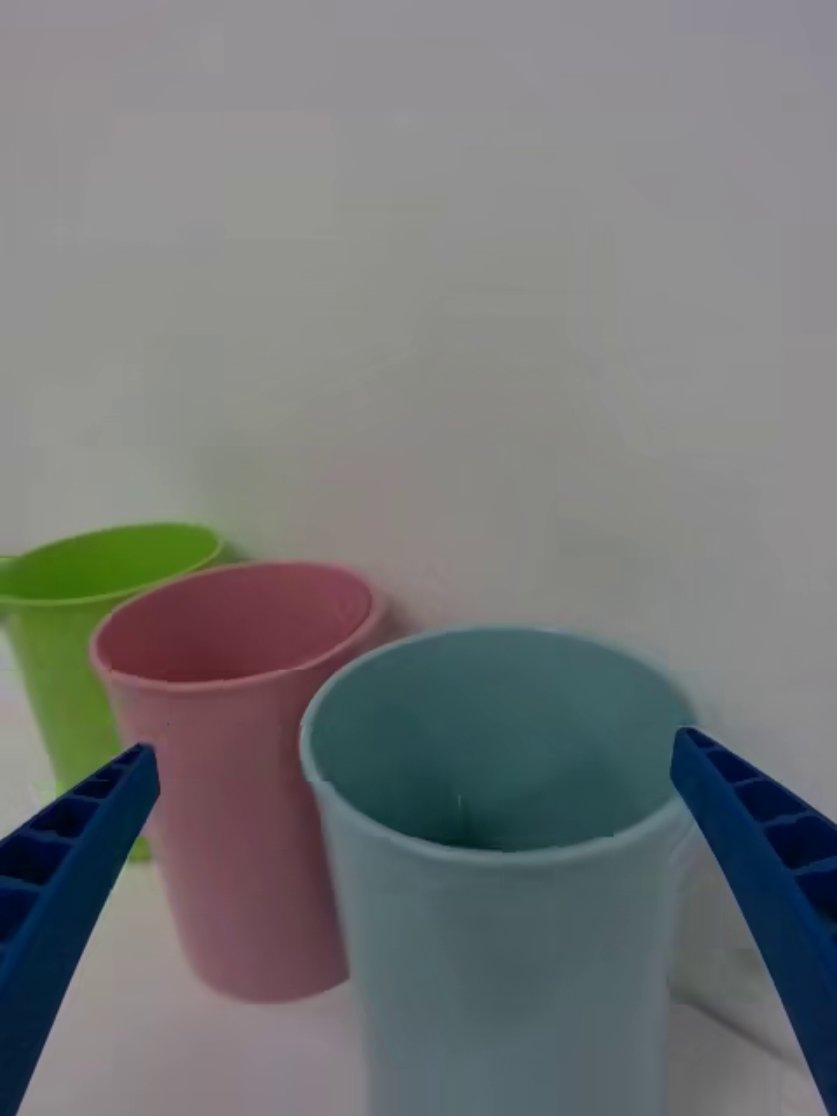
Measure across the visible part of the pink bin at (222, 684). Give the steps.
Physical span ≈ 25.5 cm
Opposite edges: (200, 973), (245, 564)
Span in pixels = √((245 − 200)² + (973 − 564)²) = 411 px
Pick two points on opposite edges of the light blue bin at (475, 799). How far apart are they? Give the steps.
Physical span ≈ 12.4 cm
Opposite edges: (333, 872), (672, 872)
Span in pixels = 672 − 333 = 339 px
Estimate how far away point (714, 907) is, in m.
0.359
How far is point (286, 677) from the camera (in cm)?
32.5
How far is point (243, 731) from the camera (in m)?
0.330
